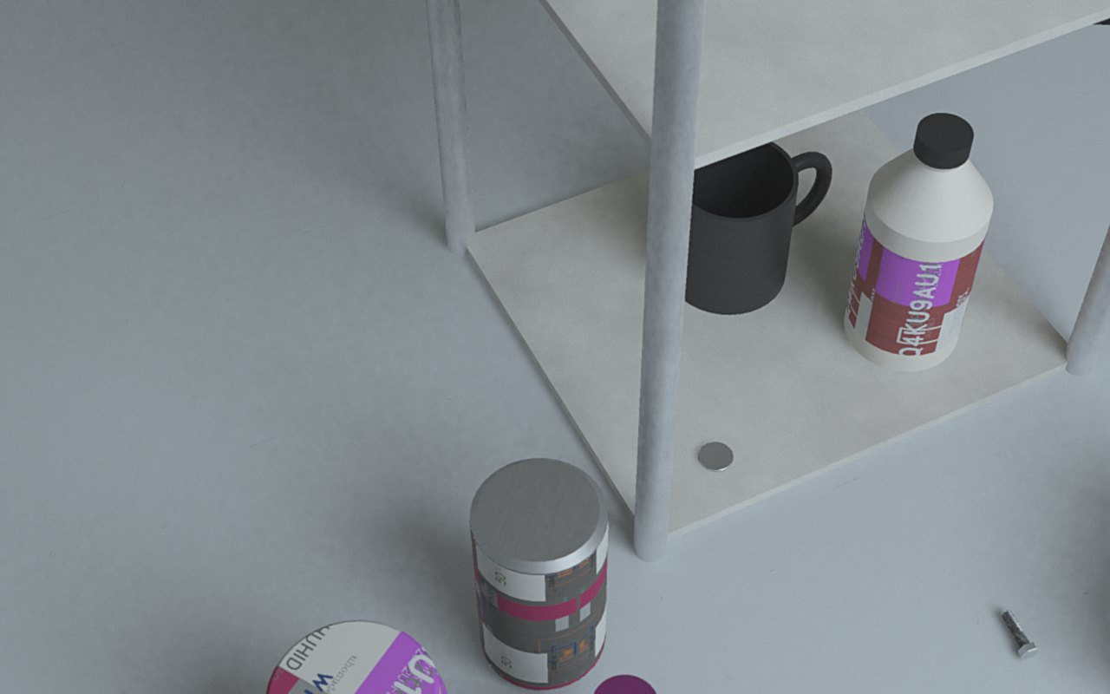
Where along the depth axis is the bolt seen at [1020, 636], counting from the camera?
89.3 centimeters.
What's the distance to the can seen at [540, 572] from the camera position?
The can seen at [540, 572] sits about 79.1 centimeters away.
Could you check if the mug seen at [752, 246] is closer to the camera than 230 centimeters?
Yep
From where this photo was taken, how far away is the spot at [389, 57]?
The depth is 119.6 centimeters.
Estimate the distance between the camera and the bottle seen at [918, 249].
It's about 92.5 centimeters away.
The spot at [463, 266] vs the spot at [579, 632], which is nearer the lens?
The spot at [579, 632] is nearer.
